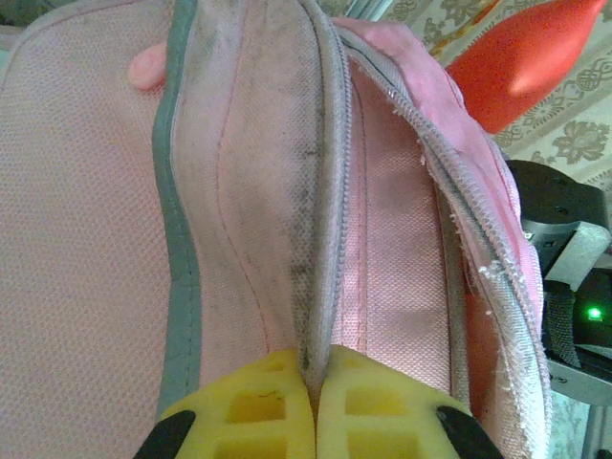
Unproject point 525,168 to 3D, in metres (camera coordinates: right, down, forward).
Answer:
(0.127, -0.036, 0.218)

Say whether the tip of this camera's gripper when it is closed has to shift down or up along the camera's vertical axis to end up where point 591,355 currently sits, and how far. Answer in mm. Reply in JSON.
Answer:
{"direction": "down", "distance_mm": 39}

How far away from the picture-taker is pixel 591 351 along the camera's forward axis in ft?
0.703

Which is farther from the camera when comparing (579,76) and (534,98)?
(579,76)

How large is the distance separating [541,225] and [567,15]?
0.208m

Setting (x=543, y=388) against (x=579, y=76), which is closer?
(x=543, y=388)

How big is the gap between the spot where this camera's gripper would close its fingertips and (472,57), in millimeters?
330

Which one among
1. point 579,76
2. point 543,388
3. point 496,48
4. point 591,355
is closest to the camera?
point 543,388

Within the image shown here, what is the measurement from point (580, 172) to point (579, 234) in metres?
0.476

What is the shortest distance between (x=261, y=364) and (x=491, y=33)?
34.9cm

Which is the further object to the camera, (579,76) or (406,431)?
(579,76)

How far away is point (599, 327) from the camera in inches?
8.30

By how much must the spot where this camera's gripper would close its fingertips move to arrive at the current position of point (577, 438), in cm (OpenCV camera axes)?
(35.7, 24.5, 40.1)

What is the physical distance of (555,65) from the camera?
0.301 meters

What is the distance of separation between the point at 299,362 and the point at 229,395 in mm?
17

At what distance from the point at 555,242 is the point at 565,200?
2.4 cm

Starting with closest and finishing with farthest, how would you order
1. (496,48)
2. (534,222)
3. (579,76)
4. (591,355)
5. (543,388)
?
(543,388)
(534,222)
(591,355)
(496,48)
(579,76)

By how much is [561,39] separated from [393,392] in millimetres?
340

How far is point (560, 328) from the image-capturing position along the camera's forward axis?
0.214 m

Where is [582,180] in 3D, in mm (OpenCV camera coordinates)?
(421, -77, 567)

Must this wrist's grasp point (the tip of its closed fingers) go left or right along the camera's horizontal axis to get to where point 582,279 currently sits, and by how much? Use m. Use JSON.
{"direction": "right", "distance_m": 0.153}

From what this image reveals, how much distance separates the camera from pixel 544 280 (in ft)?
0.704

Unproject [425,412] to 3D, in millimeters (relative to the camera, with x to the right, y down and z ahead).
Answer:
(19, 30, 61)

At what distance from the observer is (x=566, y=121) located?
549 mm

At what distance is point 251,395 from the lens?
0.071 meters

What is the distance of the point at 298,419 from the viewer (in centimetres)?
6.1

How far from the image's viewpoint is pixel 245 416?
2.69 inches
